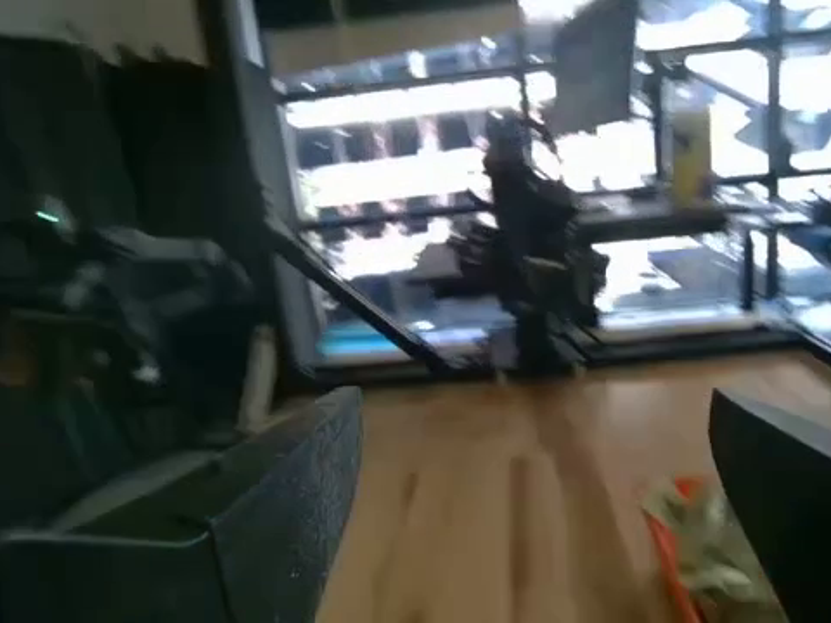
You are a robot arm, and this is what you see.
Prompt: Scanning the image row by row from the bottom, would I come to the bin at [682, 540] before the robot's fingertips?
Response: Yes.

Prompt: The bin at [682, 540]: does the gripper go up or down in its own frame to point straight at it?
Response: The gripper should go down.

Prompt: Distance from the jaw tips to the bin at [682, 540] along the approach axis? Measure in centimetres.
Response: Around 18.8 cm forward.

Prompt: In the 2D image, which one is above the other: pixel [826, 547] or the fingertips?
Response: In the 2D image, the fingertips are above pixel [826, 547].

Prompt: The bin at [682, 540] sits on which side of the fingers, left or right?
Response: It's right for the bin at [682, 540].

